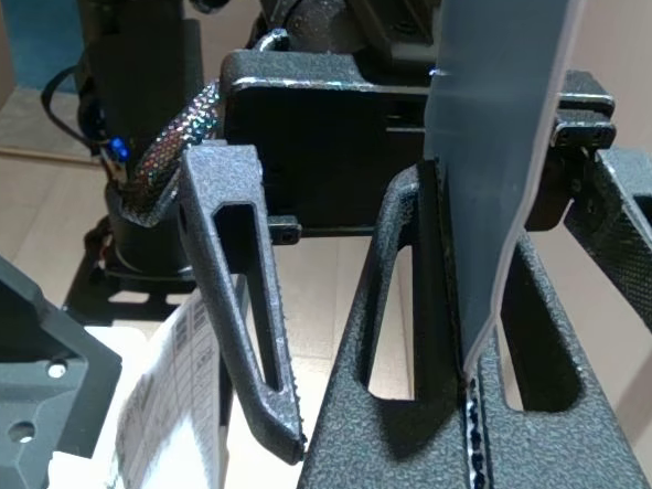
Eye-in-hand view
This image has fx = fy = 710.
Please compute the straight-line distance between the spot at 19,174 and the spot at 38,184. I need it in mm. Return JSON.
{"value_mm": 56}

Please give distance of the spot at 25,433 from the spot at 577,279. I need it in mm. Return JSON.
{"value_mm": 419}

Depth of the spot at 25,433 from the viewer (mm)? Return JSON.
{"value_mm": 365}

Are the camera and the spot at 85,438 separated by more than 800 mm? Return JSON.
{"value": false}

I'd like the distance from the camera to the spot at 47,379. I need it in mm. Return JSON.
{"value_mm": 385}

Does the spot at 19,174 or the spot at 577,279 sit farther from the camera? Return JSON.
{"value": "spot at 19,174"}

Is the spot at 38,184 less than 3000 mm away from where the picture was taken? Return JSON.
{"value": true}

